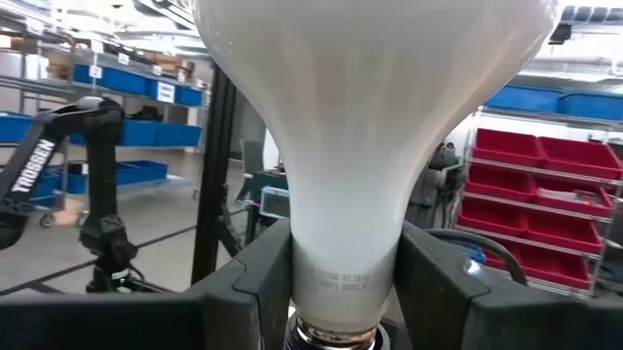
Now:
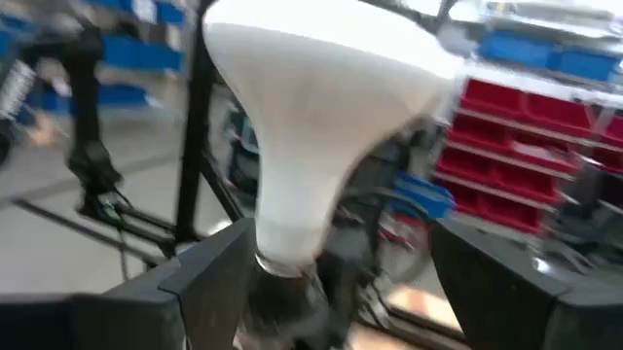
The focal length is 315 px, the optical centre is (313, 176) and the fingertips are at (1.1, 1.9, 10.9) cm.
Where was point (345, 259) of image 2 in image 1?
[398, 325]
